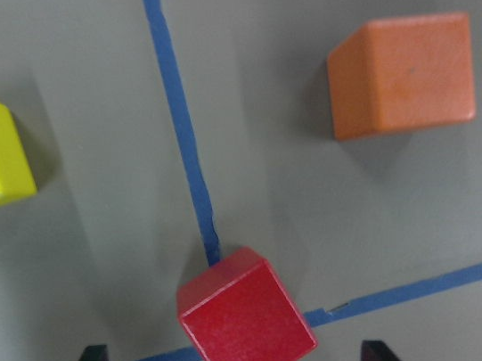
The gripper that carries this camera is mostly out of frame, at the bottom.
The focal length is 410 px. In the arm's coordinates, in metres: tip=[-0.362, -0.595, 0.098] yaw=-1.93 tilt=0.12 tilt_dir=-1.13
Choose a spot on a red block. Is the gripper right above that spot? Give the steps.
Red block: at (247, 329)
Where the gripper would land: (216, 316)
Gap right in the picture ~ 0.016 m
Gap up in the picture ~ -0.008 m
Picture right, in the arm's axes = (cos(yaw), sin(yaw)) = (cos(-1.93), sin(-1.93)) = (-0.352, -0.936)
Picture up, in the arm's axes = (-sin(yaw), cos(yaw)) = (0.936, -0.352)
Move = gap right * picture right + gap up * picture up = 0.016 * (-0.352, -0.936) + (-0.008) * (0.936, -0.352) = (-0.013, -0.012) m
New position = tip + move = (-0.362, -0.595) + (-0.013, -0.012) = (-0.375, -0.607) m
Distance to move = sqrt((-0.013)**2 + (-0.012)**2) = 0.018 m
Lined up (within 0.02 m)? 0.018 < 0.02, so yes
